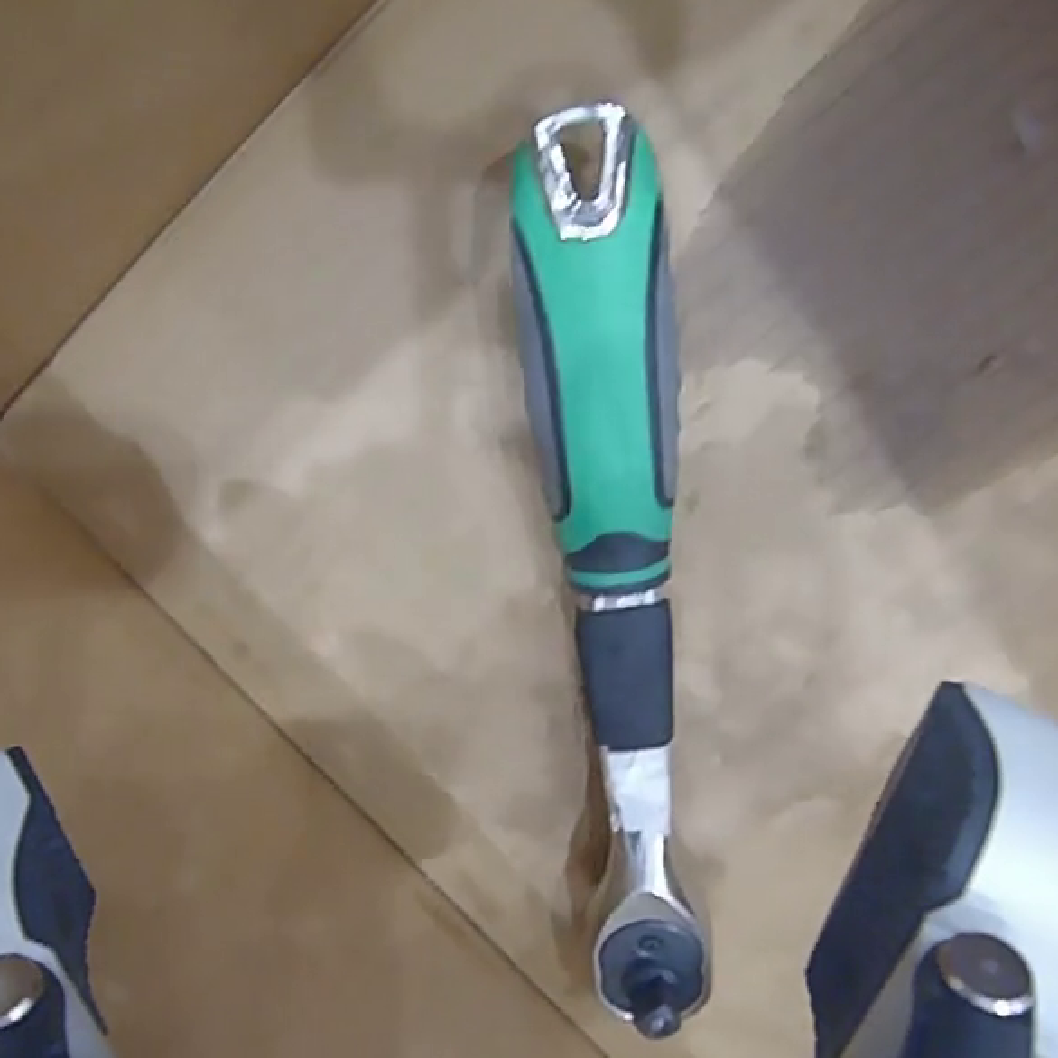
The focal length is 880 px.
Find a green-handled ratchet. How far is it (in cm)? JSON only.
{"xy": [589, 222], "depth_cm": 14.6}
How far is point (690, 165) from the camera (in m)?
0.17
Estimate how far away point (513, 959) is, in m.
0.24
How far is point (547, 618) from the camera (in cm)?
20.3
